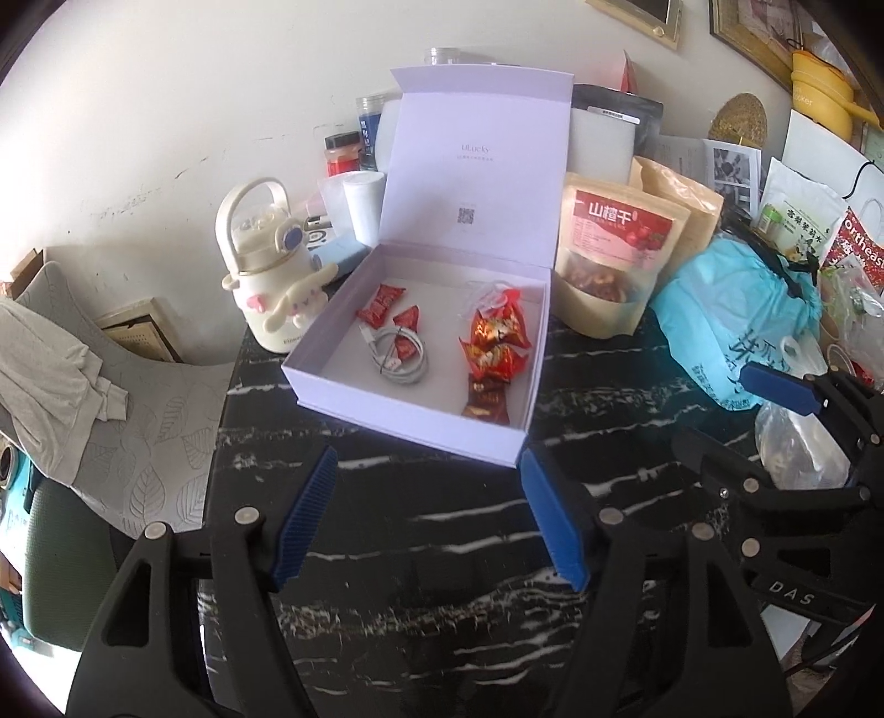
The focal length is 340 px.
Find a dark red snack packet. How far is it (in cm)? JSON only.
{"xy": [498, 362], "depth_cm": 30.8}
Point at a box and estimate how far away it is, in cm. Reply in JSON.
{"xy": [480, 146], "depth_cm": 34.2}
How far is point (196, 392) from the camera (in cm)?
66.1
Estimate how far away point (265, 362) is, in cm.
35.9
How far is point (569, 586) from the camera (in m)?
0.20
